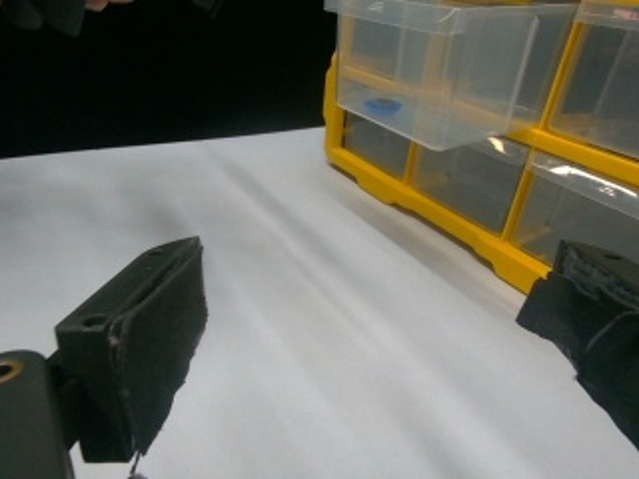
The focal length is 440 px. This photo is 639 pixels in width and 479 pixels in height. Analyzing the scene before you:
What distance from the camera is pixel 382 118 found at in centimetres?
30.5

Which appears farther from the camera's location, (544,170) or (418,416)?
(544,170)

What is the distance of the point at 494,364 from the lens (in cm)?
27.3

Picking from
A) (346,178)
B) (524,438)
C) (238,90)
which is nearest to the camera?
(524,438)

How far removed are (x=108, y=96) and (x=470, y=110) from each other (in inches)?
31.27

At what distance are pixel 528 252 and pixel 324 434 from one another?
0.723 ft

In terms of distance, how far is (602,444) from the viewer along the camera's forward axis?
0.228m

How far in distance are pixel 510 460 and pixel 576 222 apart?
174 millimetres

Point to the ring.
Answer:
[382,102]

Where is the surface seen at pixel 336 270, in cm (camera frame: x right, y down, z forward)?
(1.4, 2.5, 35.1)

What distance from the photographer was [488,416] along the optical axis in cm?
23.9

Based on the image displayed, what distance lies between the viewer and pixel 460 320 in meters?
0.308

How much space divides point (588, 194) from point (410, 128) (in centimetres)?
12.6

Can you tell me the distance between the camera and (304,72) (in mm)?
917

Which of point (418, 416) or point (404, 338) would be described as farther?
point (404, 338)

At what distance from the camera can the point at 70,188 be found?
1.443 ft

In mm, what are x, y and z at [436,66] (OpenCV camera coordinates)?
(68, -101, 251)

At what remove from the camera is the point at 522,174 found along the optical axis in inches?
12.83

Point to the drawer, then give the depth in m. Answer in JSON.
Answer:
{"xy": [448, 68], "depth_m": 0.245}
